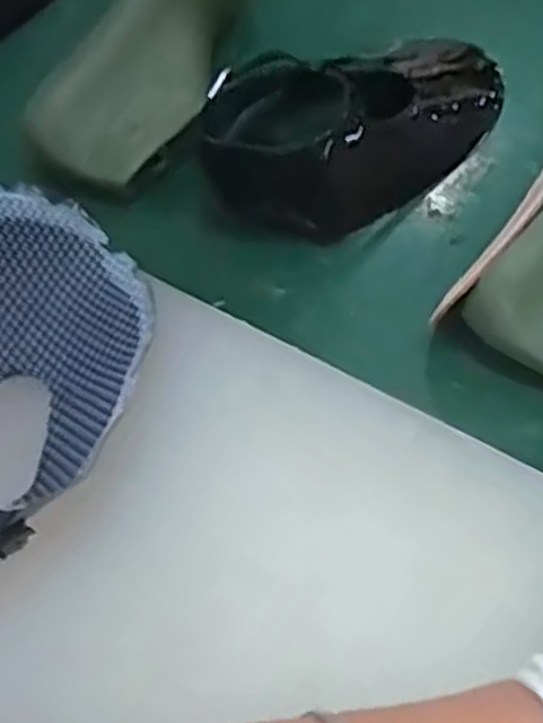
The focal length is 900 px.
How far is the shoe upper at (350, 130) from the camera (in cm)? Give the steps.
Edge pixels: (195, 150), (497, 122)
Physical size ≈ 19.5 cm
Size in the image = √((497 - 195)² + (150 - 122)²) = 303 px
Depth = focal length × physical size / size in the image = 900 × 19.5 / 303 = 57.9 cm
